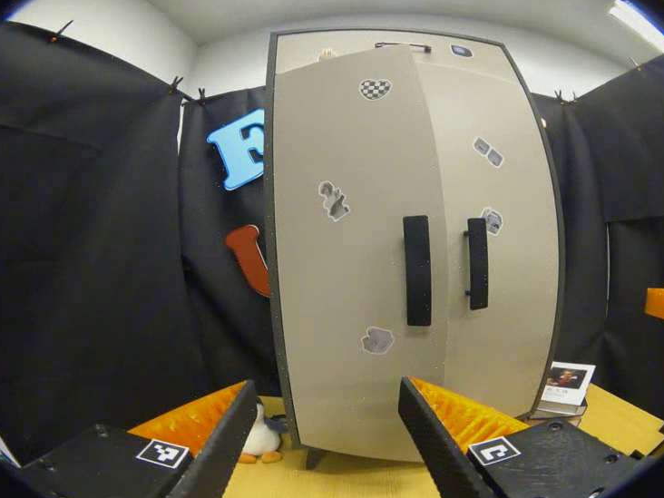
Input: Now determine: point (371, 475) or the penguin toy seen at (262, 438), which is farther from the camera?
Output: penguin toy seen at (262, 438)
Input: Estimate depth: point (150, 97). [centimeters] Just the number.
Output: 71.5
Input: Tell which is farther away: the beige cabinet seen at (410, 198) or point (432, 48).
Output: point (432, 48)
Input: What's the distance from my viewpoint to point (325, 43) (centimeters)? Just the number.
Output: 42.8
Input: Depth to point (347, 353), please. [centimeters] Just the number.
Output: 39.2
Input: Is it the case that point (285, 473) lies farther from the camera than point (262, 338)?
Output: Nope
